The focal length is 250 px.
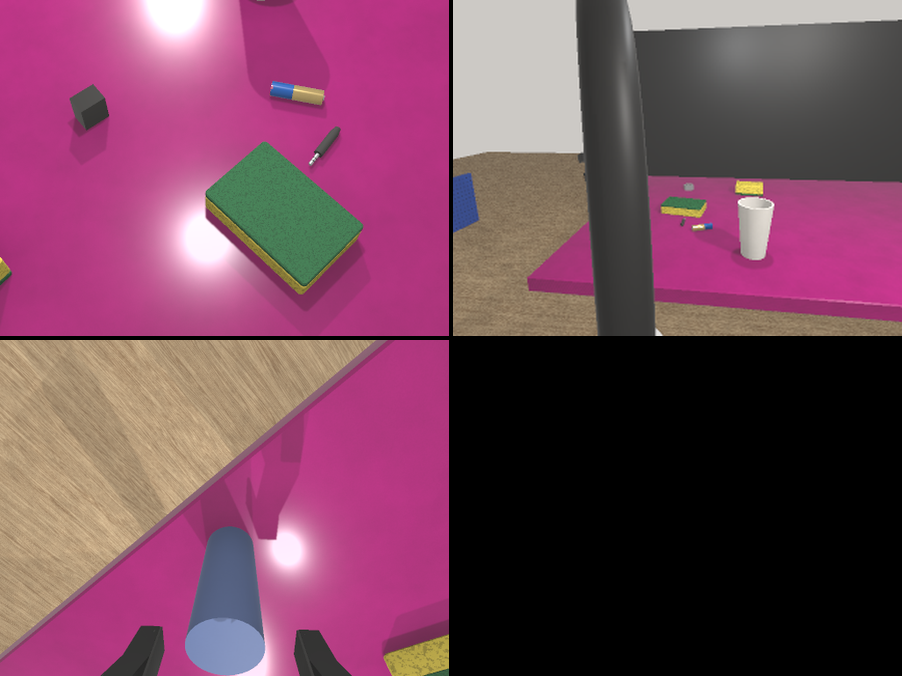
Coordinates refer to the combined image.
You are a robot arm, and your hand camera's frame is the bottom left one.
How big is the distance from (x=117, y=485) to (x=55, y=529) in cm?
30.8

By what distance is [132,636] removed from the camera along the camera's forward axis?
19.5 cm

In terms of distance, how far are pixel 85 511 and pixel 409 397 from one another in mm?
944

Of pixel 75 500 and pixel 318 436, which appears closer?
pixel 318 436

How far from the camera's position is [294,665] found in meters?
0.198

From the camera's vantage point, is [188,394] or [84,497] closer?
[188,394]

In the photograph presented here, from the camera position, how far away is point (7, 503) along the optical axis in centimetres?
86.8

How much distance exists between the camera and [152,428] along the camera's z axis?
74.9 centimetres

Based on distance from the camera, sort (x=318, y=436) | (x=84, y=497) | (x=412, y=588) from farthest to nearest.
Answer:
1. (x=84, y=497)
2. (x=412, y=588)
3. (x=318, y=436)

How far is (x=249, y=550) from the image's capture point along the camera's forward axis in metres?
0.138

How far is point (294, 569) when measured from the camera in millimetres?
164

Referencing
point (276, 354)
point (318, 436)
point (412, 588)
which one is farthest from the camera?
point (276, 354)

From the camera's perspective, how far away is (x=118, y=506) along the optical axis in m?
0.852

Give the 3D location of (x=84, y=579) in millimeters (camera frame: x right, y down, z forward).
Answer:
(-556, 288, 980)

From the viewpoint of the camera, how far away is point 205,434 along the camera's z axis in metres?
0.749

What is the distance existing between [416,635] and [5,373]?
1058 mm

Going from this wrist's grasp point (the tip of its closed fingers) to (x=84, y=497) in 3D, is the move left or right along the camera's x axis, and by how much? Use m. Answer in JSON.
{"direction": "left", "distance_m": 0.483}

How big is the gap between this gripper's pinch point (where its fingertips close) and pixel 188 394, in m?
0.717

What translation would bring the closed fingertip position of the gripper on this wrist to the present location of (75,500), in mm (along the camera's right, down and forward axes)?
(-516, -89, 734)

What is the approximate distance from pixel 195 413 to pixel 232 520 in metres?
0.649

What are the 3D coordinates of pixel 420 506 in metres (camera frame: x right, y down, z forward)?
(0.114, -0.001, 0.144)

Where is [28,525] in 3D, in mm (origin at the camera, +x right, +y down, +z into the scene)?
(-715, 66, 899)

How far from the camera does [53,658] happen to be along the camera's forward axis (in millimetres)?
209

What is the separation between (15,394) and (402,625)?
3.360ft

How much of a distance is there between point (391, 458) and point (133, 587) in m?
0.182
